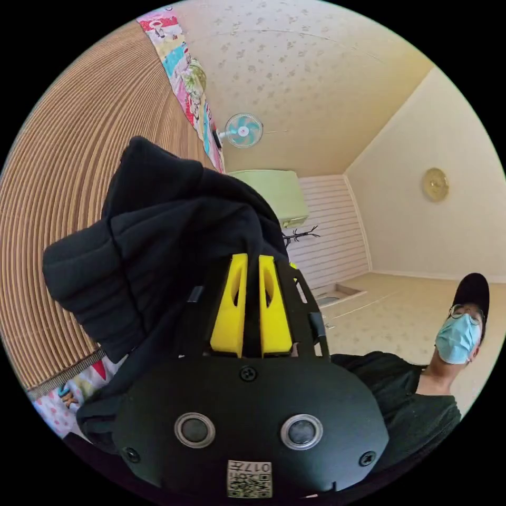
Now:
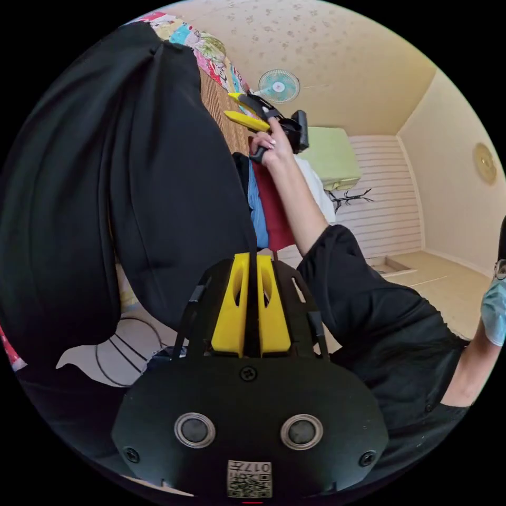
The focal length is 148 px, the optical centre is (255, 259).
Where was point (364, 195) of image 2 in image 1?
[311, 231]
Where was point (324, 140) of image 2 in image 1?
[276, 183]
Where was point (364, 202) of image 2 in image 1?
[311, 238]
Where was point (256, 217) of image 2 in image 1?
hidden
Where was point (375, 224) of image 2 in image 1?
[322, 257]
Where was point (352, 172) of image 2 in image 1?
[300, 211]
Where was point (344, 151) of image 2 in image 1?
[294, 192]
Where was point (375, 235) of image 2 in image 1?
[323, 266]
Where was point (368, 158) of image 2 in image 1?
[316, 198]
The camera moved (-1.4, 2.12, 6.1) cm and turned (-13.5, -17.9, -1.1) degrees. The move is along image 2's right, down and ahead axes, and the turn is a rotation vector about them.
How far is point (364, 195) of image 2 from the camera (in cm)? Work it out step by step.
Match in image 1: (311, 231)
Lens distortion: too large to triangulate
Estimated depth ≈ 227.4 cm
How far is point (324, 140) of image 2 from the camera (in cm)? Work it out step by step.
Match in image 1: (276, 183)
Lens distortion: too large to triangulate
Estimated depth ≈ 182.6 cm
